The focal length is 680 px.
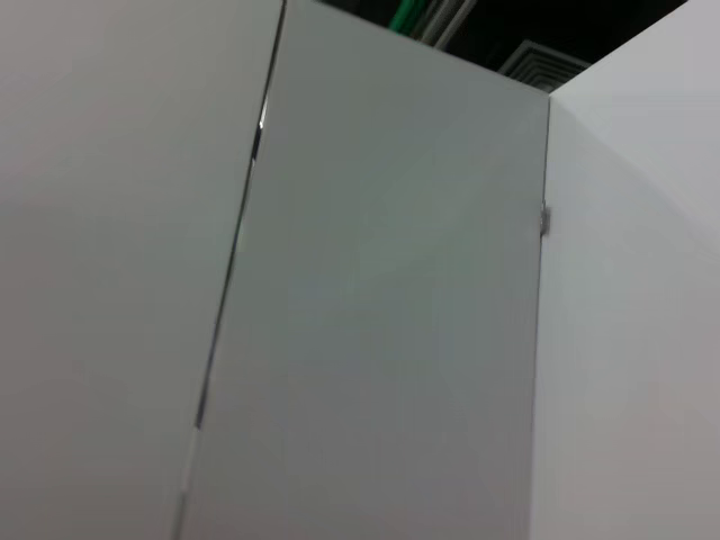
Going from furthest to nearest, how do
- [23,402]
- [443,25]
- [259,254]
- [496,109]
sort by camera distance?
[443,25]
[496,109]
[259,254]
[23,402]

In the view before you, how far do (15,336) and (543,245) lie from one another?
0.65 metres

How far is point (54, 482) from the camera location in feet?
2.17

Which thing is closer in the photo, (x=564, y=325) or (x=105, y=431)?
(x=105, y=431)

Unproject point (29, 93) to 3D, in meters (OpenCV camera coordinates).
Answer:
(-0.348, -0.184, 0.710)

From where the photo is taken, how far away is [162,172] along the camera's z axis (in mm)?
743

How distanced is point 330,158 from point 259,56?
142 mm

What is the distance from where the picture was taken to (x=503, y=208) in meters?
0.91

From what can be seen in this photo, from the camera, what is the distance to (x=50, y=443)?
0.67 metres

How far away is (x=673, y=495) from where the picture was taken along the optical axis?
680mm

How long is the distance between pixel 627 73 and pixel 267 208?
0.47 m

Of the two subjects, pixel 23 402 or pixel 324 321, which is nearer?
pixel 23 402

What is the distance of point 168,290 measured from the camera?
0.73 meters

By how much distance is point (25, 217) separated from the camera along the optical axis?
0.69 m

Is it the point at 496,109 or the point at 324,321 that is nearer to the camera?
the point at 324,321

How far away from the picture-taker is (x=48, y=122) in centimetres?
71.2

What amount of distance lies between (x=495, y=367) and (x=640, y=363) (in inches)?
7.17

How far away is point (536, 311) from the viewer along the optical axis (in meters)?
0.91

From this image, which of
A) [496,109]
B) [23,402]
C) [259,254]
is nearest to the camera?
[23,402]

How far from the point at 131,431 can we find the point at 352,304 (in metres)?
0.28

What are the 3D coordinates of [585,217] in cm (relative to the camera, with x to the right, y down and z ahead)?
(27.6, -6.9, 86.5)

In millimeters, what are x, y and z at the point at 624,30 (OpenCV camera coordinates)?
(1066, -1001, 2851)

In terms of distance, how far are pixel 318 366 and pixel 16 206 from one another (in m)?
0.35
